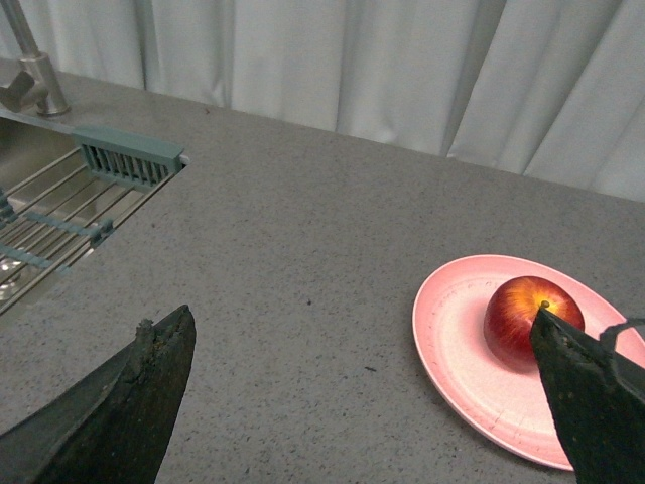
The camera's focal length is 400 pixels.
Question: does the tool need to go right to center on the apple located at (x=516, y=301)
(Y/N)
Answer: Y

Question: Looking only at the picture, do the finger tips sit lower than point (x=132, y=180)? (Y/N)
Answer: Y.

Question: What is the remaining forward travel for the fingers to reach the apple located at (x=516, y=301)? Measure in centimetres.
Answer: 19.7 cm forward.

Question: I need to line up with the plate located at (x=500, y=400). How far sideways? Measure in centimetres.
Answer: 14.7 cm to the right, approximately.

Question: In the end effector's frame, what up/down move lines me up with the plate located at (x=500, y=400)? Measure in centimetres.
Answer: Move the gripper 22.6 cm down.

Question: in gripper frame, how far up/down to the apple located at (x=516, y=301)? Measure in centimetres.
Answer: Move the gripper 14.7 cm down.

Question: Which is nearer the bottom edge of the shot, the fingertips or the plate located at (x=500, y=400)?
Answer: The plate located at (x=500, y=400) is closer to the bottom edge than the fingertips.

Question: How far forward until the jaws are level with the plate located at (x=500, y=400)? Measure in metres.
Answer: Approx. 0.158 m.

